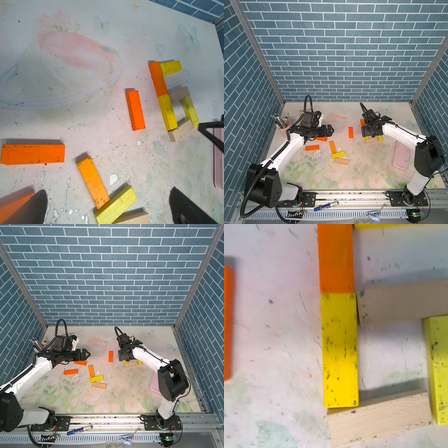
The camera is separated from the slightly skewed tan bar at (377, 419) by 172 mm.
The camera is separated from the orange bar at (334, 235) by 173 mm.
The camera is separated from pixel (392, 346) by 186 mm.
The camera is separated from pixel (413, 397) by 172 mm.
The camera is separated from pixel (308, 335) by 188 mm.
